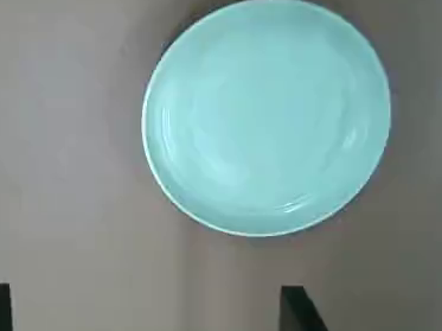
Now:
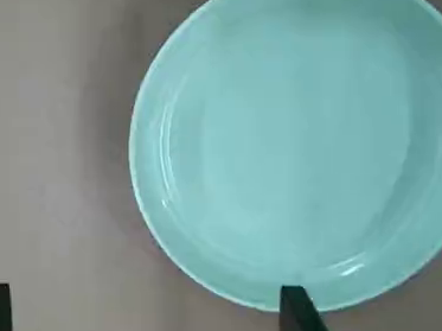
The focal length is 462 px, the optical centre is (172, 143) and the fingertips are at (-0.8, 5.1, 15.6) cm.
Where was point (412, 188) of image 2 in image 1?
[342, 148]
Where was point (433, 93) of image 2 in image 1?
[354, 84]
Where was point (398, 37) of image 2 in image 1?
[331, 46]
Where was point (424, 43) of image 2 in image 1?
[348, 51]
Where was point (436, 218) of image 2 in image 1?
[358, 168]
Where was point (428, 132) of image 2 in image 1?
[351, 110]
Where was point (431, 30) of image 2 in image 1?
[351, 42]
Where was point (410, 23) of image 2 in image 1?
[338, 37]
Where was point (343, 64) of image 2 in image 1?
[293, 65]
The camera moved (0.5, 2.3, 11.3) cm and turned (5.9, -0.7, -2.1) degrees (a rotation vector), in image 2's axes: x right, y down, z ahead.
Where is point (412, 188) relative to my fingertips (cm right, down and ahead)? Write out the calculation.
In image 1: (342, 148)
Lens distortion: small
Corrected for the turn = (342, 148) rotated by (-5.9, 0.7, 2.1) degrees = (349, 202)
Disparity in x = 349 - 412 = -63 px
Pixels from centre = 349 - 172 = 177 px
Depth = (focal length * move right - pixels from centre * move ahead) / disparity = (462 * 0.5 - 177 * 11.3) / (-63) = (231 - 2000.1) / (-63) = -1769.1 / (-63) = 28.1 cm
Right of the camera: about 14.8 cm
Down from the camera: about 2.8 cm
Offset = (right, down, depth) - fingertips = (14.8, 2.8, 28.1) - (-0.8, 5.1, 15.6) = (15.6, -2.3, 12.5) cm
Would closing now pinch that exact spot? no
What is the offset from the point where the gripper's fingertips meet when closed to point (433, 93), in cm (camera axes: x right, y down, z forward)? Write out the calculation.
In image 1: (354, 84)
Lens distortion: small
Corrected for the turn = (354, 84) rotated by (-5.9, 0.7, 2.1) degrees = (360, 138)
Disparity in x = 360 - 433 = -73 px
Pixels from centre = 360 - 172 = 188 px
Depth = (focal length * move right - pixels from centre * move ahead) / disparity = (462 * 0.5 - 188 * 11.3) / (-73) = (231 - 2124.4) / (-73) = -1893.4 / (-73) = 25.9 cm
Right of the camera: about 14.8 cm
Down from the camera: about -2.8 cm
Offset = (right, down, depth) - fingertips = (14.8, -2.8, 25.9) - (-0.8, 5.1, 15.6) = (15.6, -7.9, 10.3) cm
Would closing now pinch that exact spot? no
